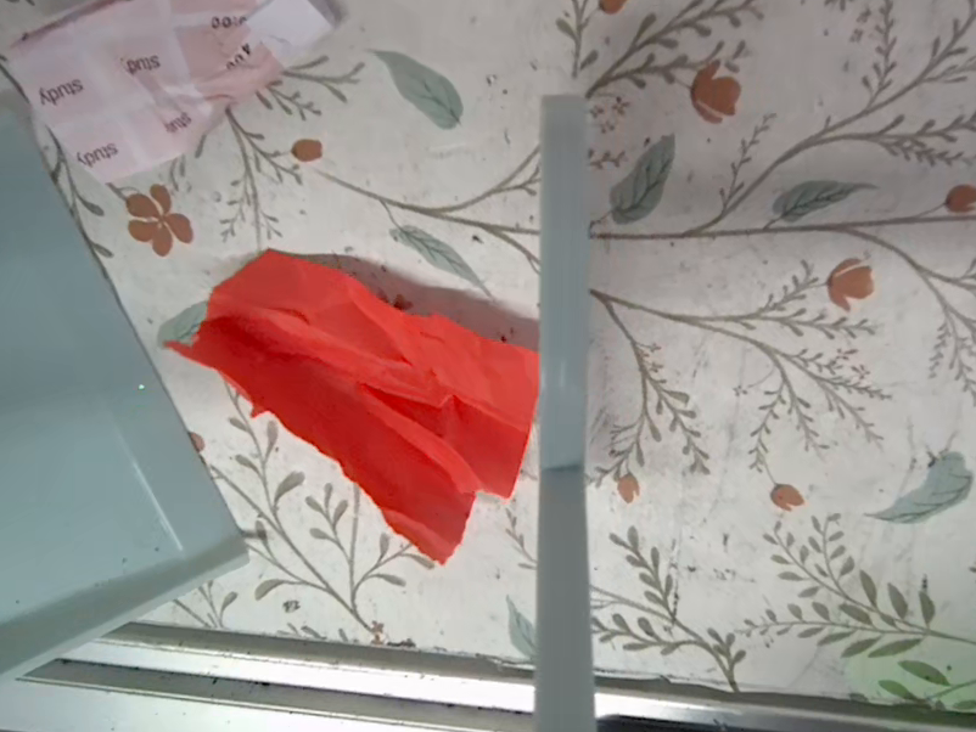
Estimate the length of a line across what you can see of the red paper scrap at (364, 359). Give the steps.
True size ≈ 9.3 cm
Opposite edges: (248, 264), (515, 483)
Size in pixels = √((515 − 248)² + (483 − 264)²) = 345 px
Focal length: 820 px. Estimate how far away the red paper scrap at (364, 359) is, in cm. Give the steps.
Depth = focal length × true size / size in pixels = 820 × 9.3 / 345 = 22.1 cm
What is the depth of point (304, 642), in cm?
26.0
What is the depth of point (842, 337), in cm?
21.3
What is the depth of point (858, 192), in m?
0.203
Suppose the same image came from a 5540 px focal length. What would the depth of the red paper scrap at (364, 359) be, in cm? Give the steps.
Depth = focal length × true size / size in pixels = 5540 × 9.3 / 345 = 149.3 cm
